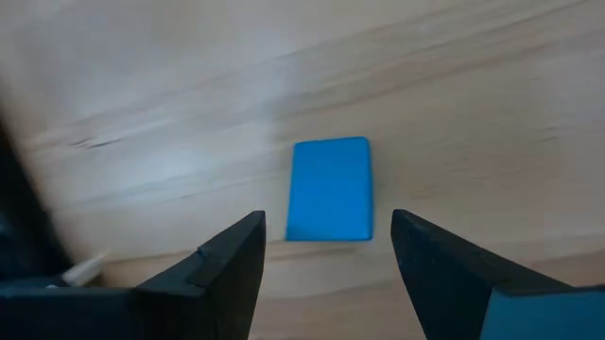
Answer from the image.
Query: Does the blue block fit in 2 cm of space side to side?
Result: no
